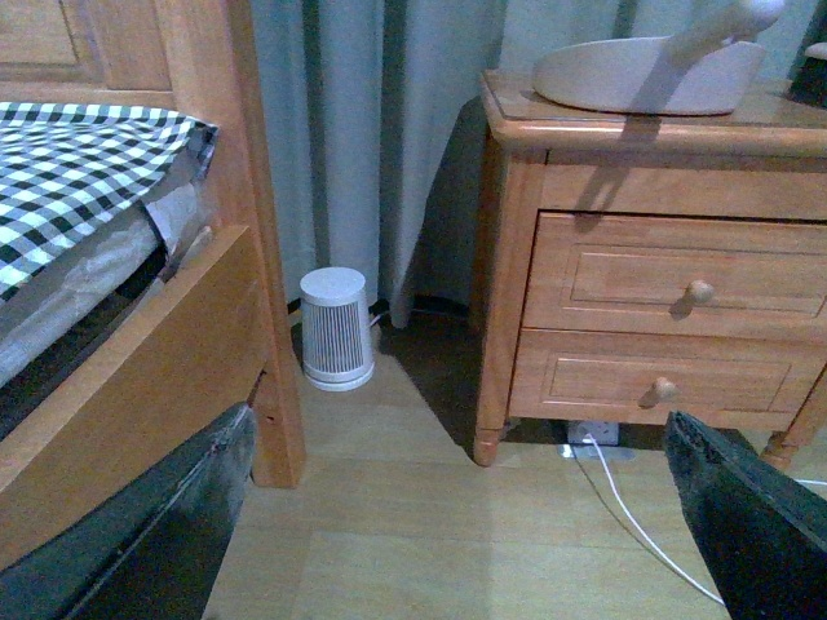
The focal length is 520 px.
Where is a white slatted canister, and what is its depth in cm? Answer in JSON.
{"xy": [337, 327], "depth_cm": 85.4}
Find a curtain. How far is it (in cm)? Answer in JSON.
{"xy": [375, 142], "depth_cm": 82.3}
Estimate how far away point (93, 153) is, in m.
0.364
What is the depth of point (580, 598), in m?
0.601
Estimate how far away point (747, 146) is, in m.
0.466
